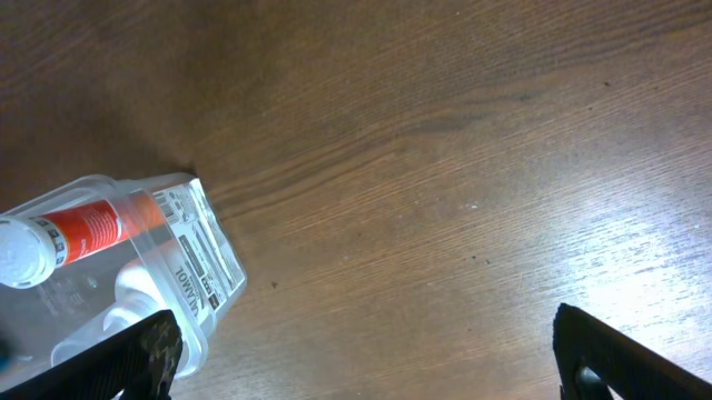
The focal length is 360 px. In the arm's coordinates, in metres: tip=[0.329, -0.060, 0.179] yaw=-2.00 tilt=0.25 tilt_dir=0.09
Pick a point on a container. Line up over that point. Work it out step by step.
Container: pixel (211, 261)
Spot straight below the gripper: (385, 193)
Offset right in the image ≈ -0.125 m
Offset up in the image ≈ -0.047 m
Image right, in the arm's axes = (cos(yaw), sin(yaw)) = (cos(-2.00), sin(-2.00)) = (-0.416, -0.909)
Image up, in the arm's axes = (-sin(yaw), cos(yaw)) = (0.909, -0.416)
Move = offset right · image right + offset up · image up = -0.125 · (-0.416, -0.909) + (-0.047) · (0.909, -0.416) = (0.009, 0.133) m
New position = tip + move = (0.329, -0.060) + (0.009, 0.133) = (0.338, 0.073) m
Distance to move = √(0.009² + 0.133²) = 0.133 m
Lined up to begin with (within 0.02 m)? 0.133 ≥ 0.02, so no
